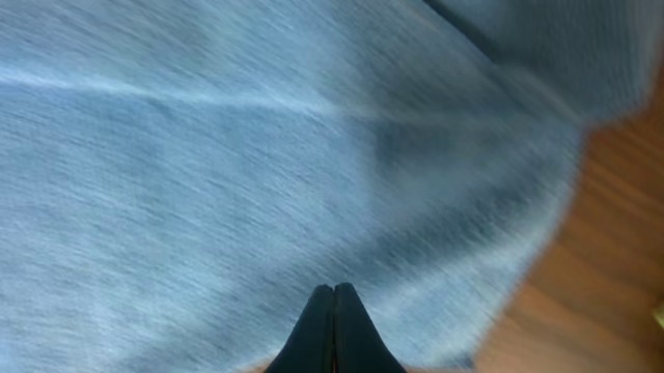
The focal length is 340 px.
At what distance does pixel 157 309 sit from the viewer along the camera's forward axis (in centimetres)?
16.1

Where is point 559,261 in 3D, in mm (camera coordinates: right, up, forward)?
(116, -38, 167)

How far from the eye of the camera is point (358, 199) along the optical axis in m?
0.150

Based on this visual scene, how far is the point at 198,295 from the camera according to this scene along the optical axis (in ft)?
0.526

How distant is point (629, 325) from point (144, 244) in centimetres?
25.5

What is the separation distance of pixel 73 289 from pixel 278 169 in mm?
113

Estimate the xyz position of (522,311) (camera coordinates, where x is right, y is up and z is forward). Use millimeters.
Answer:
(101, -66, 175)

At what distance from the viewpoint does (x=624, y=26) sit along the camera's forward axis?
0.135m

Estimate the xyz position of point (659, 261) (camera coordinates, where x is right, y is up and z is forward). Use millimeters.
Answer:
(169, -39, 171)

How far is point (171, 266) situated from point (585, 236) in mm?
200

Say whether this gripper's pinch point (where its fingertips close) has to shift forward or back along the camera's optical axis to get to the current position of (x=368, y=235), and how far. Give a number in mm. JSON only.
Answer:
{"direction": "forward", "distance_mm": 62}

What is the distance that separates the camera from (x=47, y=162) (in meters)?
0.137

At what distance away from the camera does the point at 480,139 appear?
0.146 metres

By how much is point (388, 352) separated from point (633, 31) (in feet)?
0.542

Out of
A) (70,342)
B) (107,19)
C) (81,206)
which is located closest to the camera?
(107,19)

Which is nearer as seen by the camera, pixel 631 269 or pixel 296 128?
pixel 296 128

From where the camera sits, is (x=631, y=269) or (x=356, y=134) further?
(x=631, y=269)

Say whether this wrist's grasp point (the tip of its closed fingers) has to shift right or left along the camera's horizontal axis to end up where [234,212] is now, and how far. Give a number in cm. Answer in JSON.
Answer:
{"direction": "left", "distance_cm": 4.1}

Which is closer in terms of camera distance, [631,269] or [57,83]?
[57,83]

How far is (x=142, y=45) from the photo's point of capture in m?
0.126

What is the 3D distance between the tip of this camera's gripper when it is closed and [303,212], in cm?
6.1

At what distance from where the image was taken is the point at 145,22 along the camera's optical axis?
12.4cm

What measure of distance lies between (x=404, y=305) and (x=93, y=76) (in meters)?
0.169

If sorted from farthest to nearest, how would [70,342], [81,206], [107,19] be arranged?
[70,342] → [81,206] → [107,19]

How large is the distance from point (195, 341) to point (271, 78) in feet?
0.438

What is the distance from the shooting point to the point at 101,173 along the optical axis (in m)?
0.140

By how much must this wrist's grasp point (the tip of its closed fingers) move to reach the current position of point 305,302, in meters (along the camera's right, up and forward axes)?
(-0.011, -0.023, 0.070)
